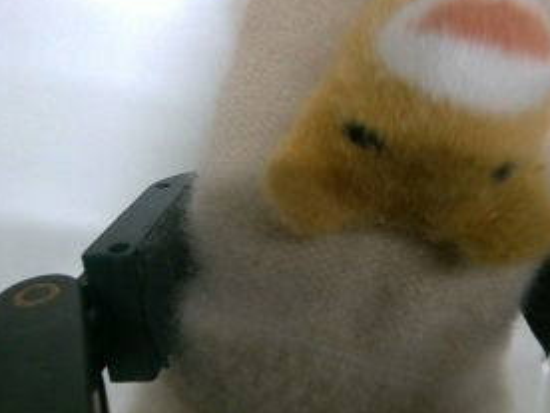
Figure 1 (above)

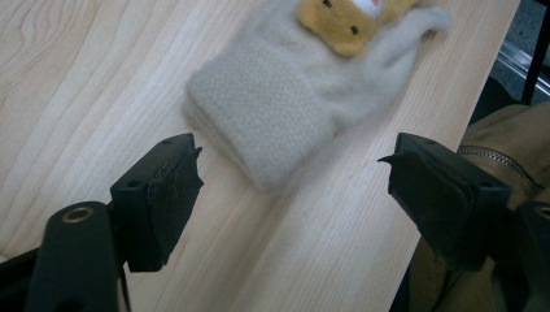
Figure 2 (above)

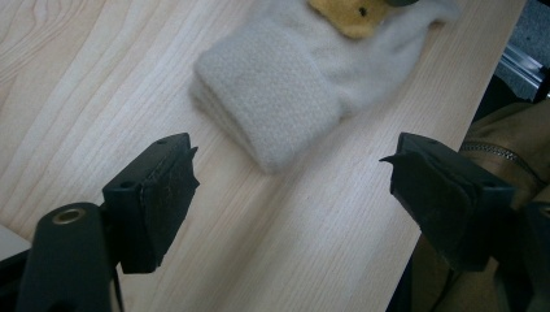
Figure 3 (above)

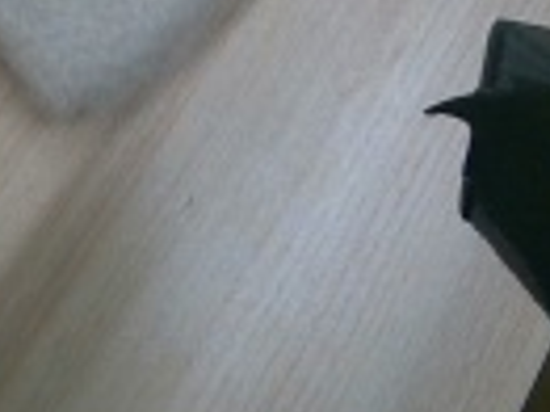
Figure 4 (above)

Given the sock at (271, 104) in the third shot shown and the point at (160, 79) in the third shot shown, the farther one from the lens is the point at (160, 79) in the third shot shown.
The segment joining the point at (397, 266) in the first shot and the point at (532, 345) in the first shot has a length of 10cm.
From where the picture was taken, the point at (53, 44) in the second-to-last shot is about 17cm away.
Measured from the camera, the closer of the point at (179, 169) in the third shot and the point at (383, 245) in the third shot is the point at (179, 169) in the third shot.
